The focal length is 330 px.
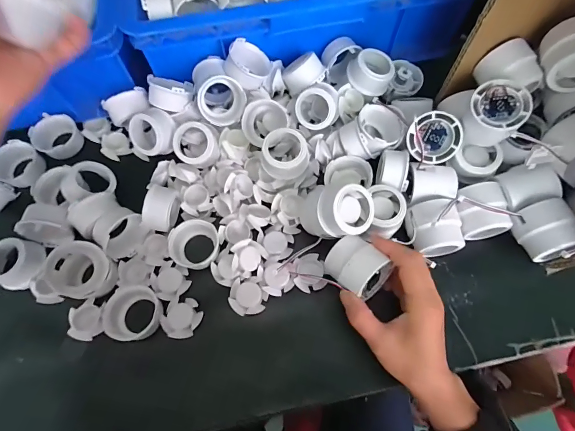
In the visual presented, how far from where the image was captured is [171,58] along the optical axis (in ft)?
1.270

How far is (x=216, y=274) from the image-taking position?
1.203ft

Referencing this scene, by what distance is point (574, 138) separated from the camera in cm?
31.8

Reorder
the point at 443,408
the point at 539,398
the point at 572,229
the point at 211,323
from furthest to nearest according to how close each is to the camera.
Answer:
1. the point at 539,398
2. the point at 211,323
3. the point at 572,229
4. the point at 443,408

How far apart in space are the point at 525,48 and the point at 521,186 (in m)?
0.143

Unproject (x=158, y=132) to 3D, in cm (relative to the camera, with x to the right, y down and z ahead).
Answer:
(-14.8, -9.5, 38.4)

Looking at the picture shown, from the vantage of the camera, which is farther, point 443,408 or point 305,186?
point 305,186

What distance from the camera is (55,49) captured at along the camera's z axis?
25.0 cm

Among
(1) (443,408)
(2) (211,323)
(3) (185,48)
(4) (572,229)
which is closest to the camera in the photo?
(1) (443,408)

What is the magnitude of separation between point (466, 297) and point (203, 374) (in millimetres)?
312

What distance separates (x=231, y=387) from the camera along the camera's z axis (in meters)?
0.402

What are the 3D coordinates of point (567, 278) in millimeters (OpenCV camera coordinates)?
(299, 68, 356)

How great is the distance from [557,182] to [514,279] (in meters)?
0.108

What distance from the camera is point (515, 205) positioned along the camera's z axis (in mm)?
348

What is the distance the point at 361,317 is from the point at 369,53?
303mm

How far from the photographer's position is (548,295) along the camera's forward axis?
1.162ft

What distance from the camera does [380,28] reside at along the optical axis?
41.8 centimetres

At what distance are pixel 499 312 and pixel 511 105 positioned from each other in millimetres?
213

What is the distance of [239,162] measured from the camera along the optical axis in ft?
1.304

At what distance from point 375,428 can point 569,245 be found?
1.124ft

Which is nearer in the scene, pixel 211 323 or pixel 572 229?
pixel 572 229

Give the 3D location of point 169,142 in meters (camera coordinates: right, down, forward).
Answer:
(-0.138, -0.086, 0.390)

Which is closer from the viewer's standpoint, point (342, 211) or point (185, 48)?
point (342, 211)
